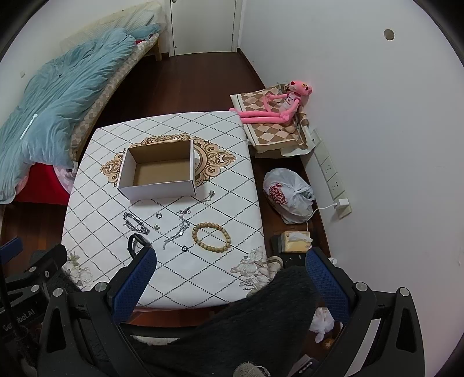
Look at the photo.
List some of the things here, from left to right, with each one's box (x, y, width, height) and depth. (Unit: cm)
- white cardboard box: [117, 140, 78, 61], 45.3 cm
- silver charm bracelet: [163, 190, 52, 60], 39.4 cm
- pink panther plush toy: [230, 81, 82, 43], 75.6 cm
- brown checkered cushion: [239, 86, 70, 66], 83.8 cm
- white plastic bag: [263, 168, 51, 56], 74.5 cm
- white charger: [334, 198, 15, 11], 59.0 cm

